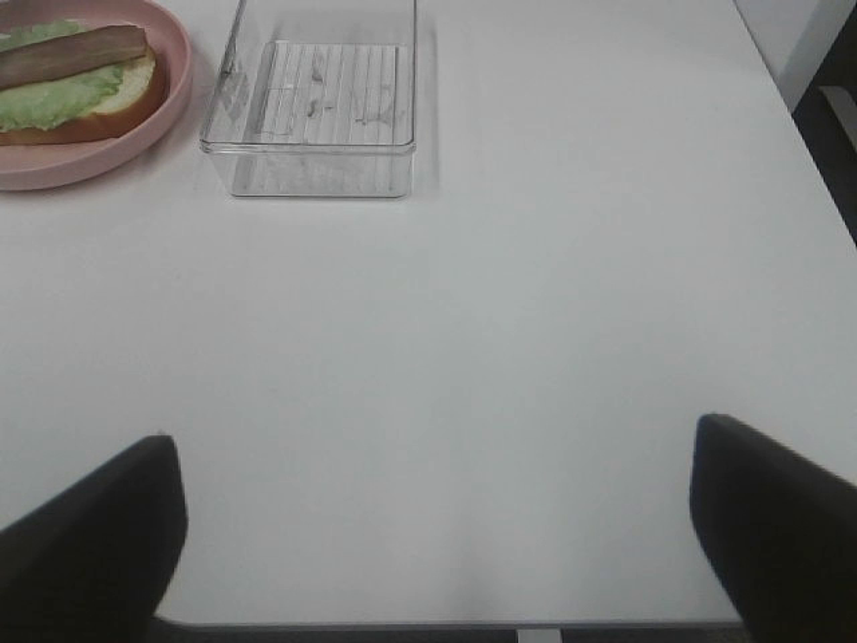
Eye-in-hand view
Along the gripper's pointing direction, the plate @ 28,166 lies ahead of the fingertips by 0.359 metres.
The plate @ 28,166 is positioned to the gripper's left.
